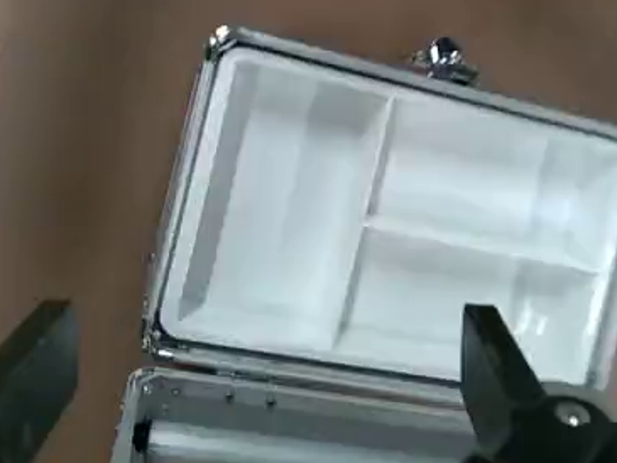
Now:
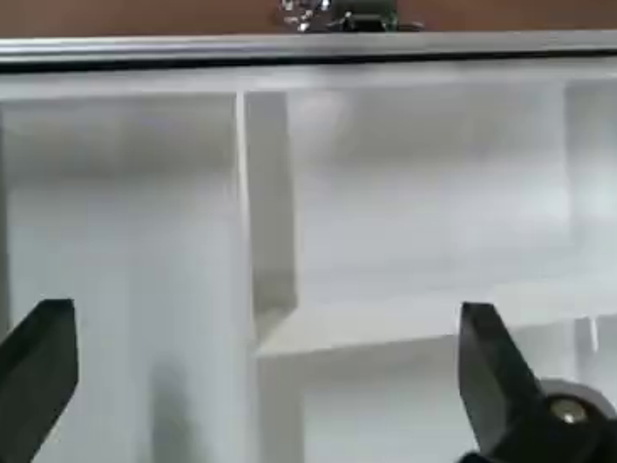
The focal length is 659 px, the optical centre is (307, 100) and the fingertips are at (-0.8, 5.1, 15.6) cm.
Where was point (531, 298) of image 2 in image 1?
[499, 245]
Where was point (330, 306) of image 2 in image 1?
[397, 218]
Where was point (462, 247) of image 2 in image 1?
[468, 211]
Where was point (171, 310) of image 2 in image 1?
[312, 197]
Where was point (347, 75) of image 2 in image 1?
[445, 104]
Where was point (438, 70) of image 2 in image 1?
[490, 114]
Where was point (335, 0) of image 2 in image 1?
[447, 65]
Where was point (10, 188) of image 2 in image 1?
[253, 108]
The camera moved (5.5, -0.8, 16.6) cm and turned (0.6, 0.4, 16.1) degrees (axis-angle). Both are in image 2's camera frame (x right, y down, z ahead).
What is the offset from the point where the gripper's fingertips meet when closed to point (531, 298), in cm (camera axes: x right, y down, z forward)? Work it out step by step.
Match in image 1: (499, 245)
Lens distortion: small
Corrected for the turn = (499, 245) rotated by (-0.6, -0.4, -16.1) degrees = (528, 193)
Shift in y = 193 - 298 = -105 px
Pixels from centre = 193 - 100 = 93 px
Depth = (focal length * move down - pixels from centre * move ahead) / shift = (659 * (-0.8) - 93 * 16.6) / (-105) = (-527.2 - 1543.8) / (-105) = -2071 / (-105) = 19.7 cm
Right of the camera = (x - centre x) * depth / focal length = (531 - 307) * 19.7 / 659 = 6.7 cm
Down from the camera = (y - centre y) * depth / focal length = (298 - 100) * 19.7 / 659 = 5.9 cm
From the fingertips = (right, down, depth) - fingertips = (6.7, 5.9, 19.7) - (-0.8, 5.1, 15.6) = (7.5, 0.8, 4.1) cm
Would the fingertips close on that exact spot? no
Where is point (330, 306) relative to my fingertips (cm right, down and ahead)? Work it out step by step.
Match in image 1: (397, 218)
Lens distortion: small
Corrected for the turn = (397, 218) rotated by (-0.6, -0.4, -16.1) degrees = (423, 196)
Shift in y = 196 - 306 = -110 px
Pixels from centre = 196 - 100 = 96 px
Depth = (focal length * move down - pixels from centre * move ahead) / shift = (659 * (-0.8) - 96 * 16.6) / (-110) = (-527.2 - 1593.6) / (-110) = -2120.8 / (-110) = 19.3 cm
Right of the camera = (x - centre x) * depth / focal length = (330 - 307) * 19.3 / 659 = 0.7 cm
Down from the camera = (y - centre y) * depth / focal length = (306 - 100) * 19.3 / 659 = 6.0 cm
From the fingertips = (right, down, depth) - fingertips = (0.7, 6.0, 19.3) - (-0.8, 5.1, 15.6) = (1.5, 0.9, 3.7) cm
Would the fingertips close on that exact spot? no
